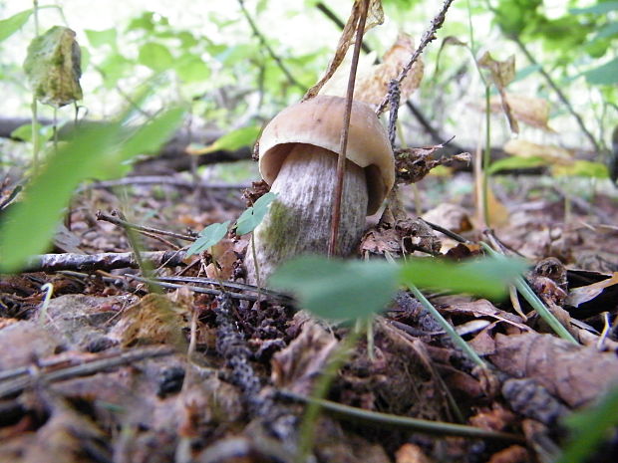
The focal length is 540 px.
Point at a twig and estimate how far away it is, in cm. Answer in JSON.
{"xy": [403, 420], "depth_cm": 16.9}
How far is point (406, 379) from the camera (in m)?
0.19
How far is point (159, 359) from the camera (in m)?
0.19
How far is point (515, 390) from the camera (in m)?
0.18
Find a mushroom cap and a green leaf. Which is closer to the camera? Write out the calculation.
Mushroom cap: at (328, 136), depth ≈ 25.2 cm
Green leaf: at (338, 286), depth ≈ 14.0 cm
Compare the depths: 14.0 < 25.2
Closer to the camera: green leaf
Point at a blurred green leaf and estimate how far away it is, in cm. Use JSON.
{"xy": [464, 275], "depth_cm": 13.4}
